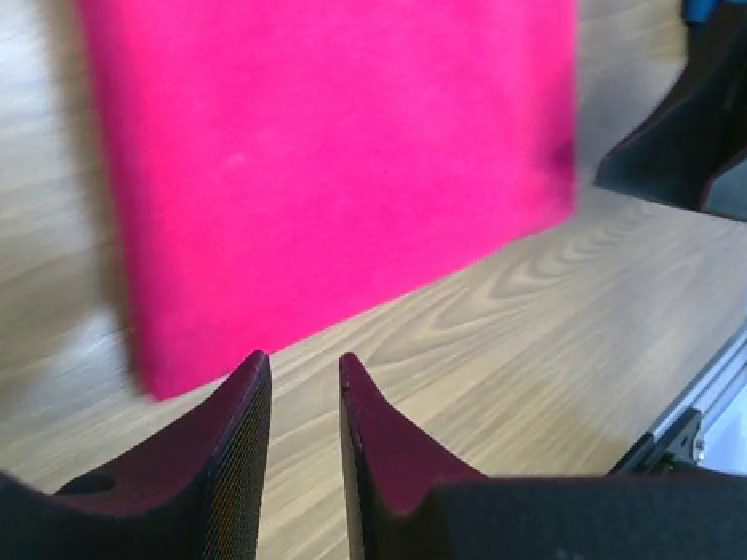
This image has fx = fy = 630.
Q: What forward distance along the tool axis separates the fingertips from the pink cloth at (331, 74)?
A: Approx. 10.7 cm
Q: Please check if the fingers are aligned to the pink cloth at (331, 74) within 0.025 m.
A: Yes
